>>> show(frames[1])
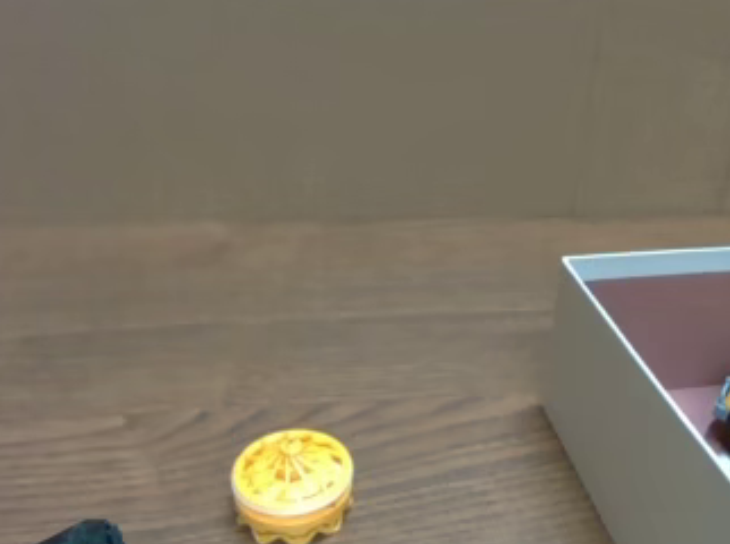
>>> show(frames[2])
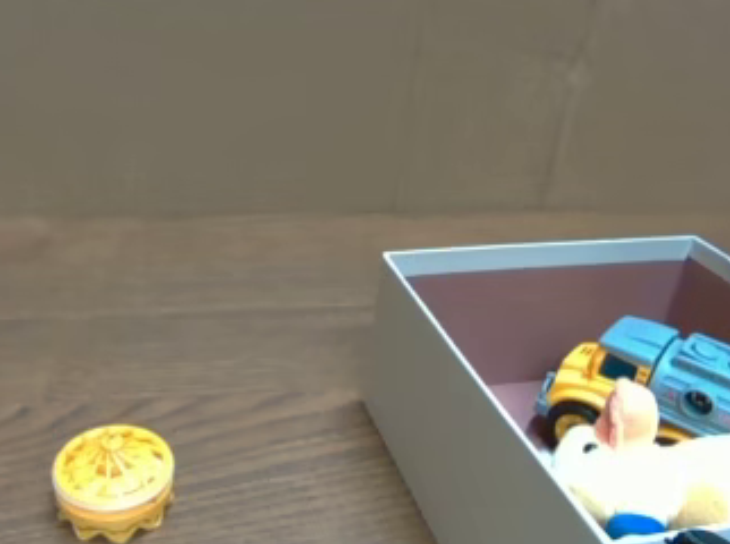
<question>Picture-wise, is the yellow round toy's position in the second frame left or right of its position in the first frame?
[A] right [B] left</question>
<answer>[B]</answer>
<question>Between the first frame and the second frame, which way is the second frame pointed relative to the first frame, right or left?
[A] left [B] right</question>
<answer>[B]</answer>
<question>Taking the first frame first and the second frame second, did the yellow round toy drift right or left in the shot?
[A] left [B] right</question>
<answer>[A]</answer>
